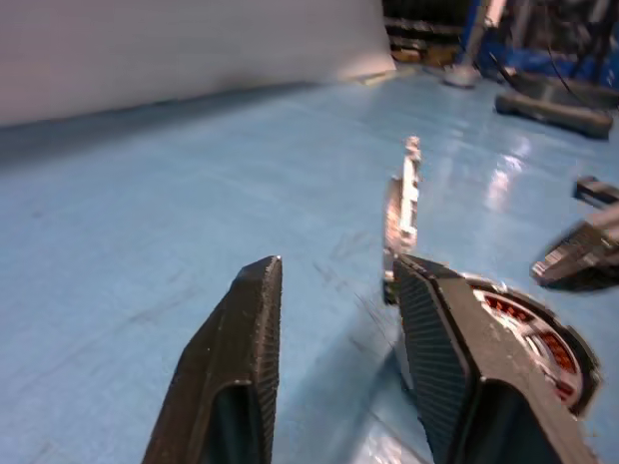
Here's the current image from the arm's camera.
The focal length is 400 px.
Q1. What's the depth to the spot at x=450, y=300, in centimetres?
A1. 7.4 centimetres

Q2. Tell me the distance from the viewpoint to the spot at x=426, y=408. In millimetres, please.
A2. 77 millimetres

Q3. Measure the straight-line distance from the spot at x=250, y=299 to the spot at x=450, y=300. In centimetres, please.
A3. 3.8 centimetres

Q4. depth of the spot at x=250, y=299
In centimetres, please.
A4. 7.7 centimetres

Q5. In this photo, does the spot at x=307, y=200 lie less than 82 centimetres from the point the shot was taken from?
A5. yep

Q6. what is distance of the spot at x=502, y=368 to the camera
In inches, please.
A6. 2.4 inches

